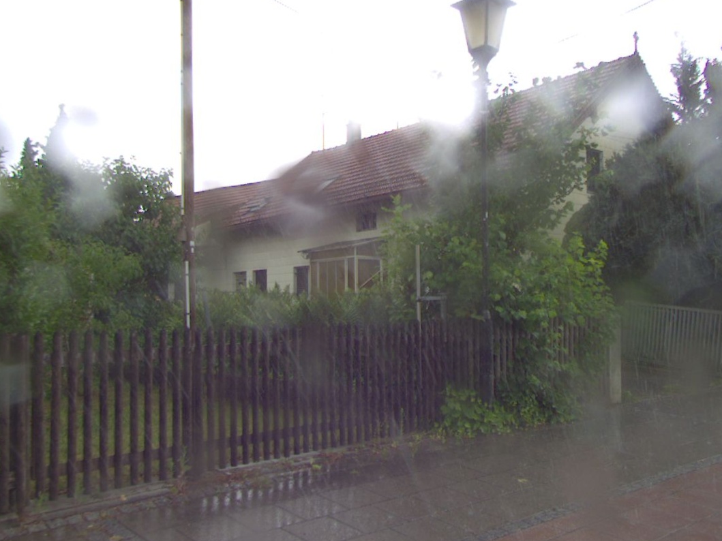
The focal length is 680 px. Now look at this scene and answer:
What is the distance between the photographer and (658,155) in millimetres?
12306

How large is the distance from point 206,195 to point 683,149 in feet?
70.6

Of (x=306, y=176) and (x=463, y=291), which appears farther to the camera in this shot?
(x=306, y=176)

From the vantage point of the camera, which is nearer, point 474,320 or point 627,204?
point 474,320

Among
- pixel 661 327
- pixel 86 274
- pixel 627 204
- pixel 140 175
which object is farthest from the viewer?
pixel 661 327

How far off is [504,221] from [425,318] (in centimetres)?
142

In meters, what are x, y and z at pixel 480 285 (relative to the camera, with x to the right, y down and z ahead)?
(1.24, 0.15, 7.20)

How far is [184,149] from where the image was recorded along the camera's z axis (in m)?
8.45

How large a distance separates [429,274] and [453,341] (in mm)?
822

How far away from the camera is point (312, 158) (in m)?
27.3

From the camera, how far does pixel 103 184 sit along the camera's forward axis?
11243mm

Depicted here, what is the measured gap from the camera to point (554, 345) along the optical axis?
715 cm

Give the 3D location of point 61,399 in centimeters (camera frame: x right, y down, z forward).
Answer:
(-345, 143, 753)

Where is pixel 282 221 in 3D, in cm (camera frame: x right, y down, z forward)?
(-269, -159, 2299)

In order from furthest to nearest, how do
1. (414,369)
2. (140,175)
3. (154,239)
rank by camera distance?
(154,239)
(140,175)
(414,369)

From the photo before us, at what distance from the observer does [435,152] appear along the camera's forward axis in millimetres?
7962

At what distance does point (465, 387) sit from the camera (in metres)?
6.64

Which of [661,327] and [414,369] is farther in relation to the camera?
[661,327]

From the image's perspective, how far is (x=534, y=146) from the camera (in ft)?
25.7

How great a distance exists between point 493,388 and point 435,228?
68.4 inches

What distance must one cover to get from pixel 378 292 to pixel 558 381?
220 centimetres

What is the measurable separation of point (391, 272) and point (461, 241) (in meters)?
0.87

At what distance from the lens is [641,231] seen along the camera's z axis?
41.3ft
